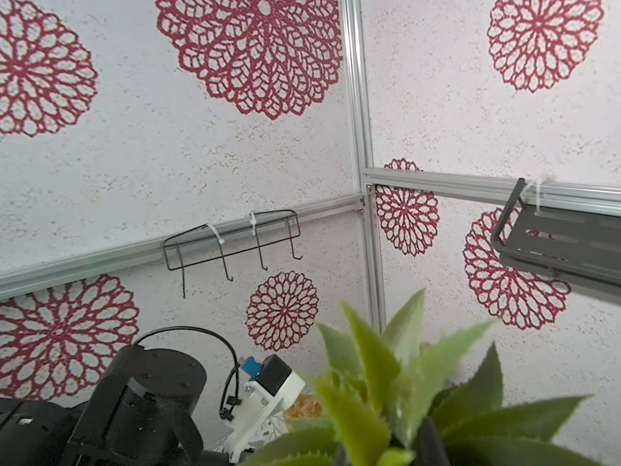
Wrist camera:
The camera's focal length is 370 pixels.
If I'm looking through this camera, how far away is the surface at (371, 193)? 89.2 cm
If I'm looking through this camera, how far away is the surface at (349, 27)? 80.6 cm
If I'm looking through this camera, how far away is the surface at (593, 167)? 43.7 cm
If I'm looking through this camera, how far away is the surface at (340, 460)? 7.8 cm
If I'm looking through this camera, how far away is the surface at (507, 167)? 55.6 cm
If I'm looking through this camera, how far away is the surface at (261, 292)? 83.2 cm
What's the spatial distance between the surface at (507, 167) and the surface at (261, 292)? 55.0 cm
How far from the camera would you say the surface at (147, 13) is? 65.8 cm
